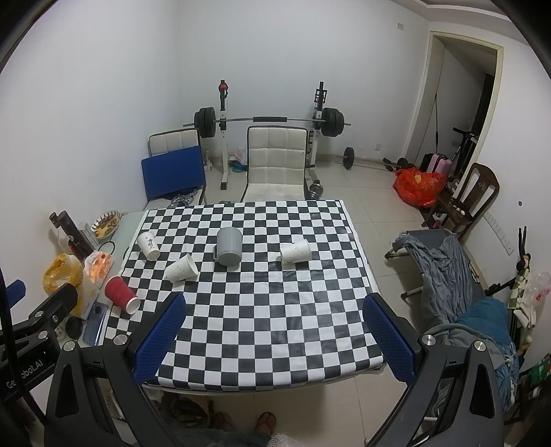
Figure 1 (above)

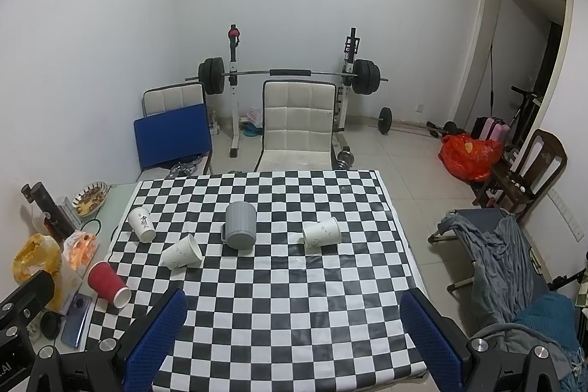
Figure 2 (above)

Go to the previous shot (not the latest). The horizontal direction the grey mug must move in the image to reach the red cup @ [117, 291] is left.
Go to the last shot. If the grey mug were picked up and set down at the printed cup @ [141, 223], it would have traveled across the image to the left.
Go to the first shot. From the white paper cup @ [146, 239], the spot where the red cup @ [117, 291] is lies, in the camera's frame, 0.024m left, 0.154m down and 0.159m back.
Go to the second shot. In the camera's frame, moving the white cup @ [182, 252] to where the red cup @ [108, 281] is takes 0.187m left, 0.074m down and 0.084m back.
